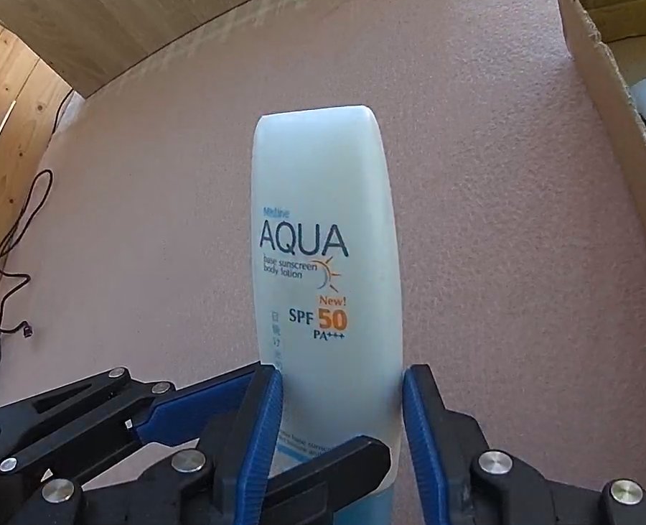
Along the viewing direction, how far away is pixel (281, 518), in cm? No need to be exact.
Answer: 9 centimeters
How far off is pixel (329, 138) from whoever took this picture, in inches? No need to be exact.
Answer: 4 inches
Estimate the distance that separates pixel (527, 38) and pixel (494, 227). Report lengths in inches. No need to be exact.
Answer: 5 inches
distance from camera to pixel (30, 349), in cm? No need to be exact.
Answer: 41 centimeters
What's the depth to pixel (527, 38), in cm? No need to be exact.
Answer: 22 centimeters
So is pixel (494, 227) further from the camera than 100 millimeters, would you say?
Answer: yes
